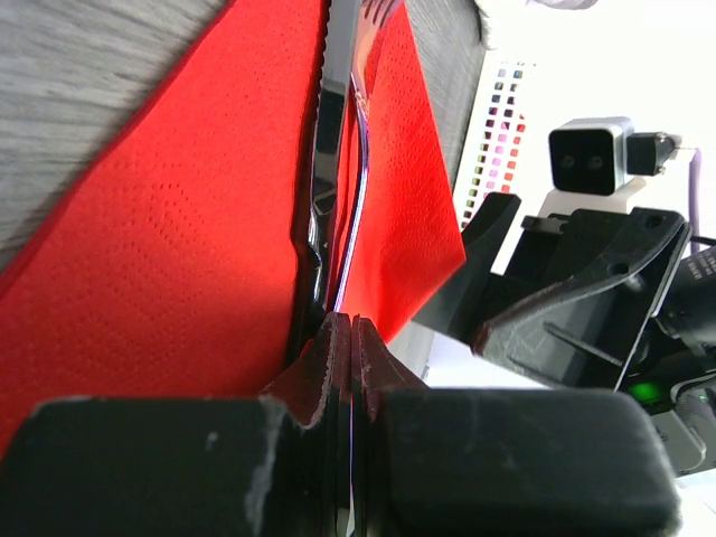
If the knife seen at (314, 218) is the reference, is the napkin seen at (152, 284) closer to the camera or farther away? Return JSON.
Answer: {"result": "closer"}
To place the napkin seen at (152, 284) at the fork seen at (366, 33), which direction across the image would it travel, left or right? Return JSON.
Answer: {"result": "right"}
Moving the knife seen at (314, 218) toward the napkin seen at (152, 284): is that a move to the left or to the right in this view? Return JSON.
Answer: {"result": "left"}
Depth relative to the camera, the napkin seen at (152, 284) vs the fork seen at (366, 33): closer or farther? Return JSON.
Answer: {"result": "closer"}
With respect to the picture, does the fork seen at (366, 33) head down or up to reach the napkin seen at (152, 284)? Return JSON.
Answer: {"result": "down"}
